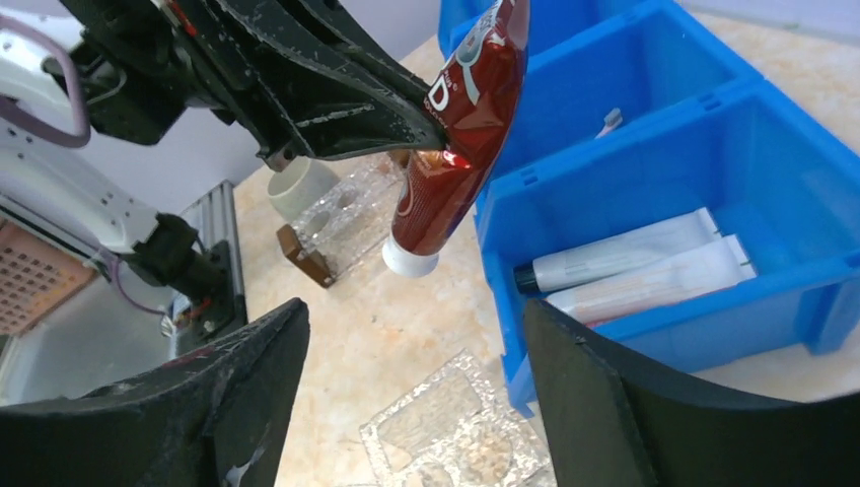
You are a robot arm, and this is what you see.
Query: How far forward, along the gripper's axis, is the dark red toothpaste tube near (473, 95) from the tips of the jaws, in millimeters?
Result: The dark red toothpaste tube near (473, 95) is 73 mm ahead.
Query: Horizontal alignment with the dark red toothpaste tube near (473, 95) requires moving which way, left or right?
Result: The dark red toothpaste tube near (473, 95)? right.
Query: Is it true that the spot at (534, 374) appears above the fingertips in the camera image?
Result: No.
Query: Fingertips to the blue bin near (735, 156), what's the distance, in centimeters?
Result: 31.4 cm in a straight line.
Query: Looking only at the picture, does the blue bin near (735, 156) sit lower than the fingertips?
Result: No.
